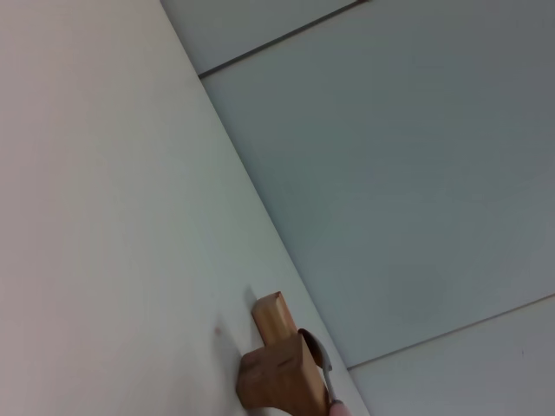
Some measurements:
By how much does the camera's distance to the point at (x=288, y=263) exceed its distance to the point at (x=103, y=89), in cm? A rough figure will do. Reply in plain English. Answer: Depth-wise, the point at (x=288, y=263) exceeds the point at (x=103, y=89) by 34 centimeters.
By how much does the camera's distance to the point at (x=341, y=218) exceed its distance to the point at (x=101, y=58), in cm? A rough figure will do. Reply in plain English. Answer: Depth-wise, the point at (x=341, y=218) exceeds the point at (x=101, y=58) by 34 centimeters.
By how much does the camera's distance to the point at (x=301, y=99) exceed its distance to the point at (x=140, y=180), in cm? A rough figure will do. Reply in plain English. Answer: Depth-wise, the point at (x=301, y=99) exceeds the point at (x=140, y=180) by 33 centimeters.
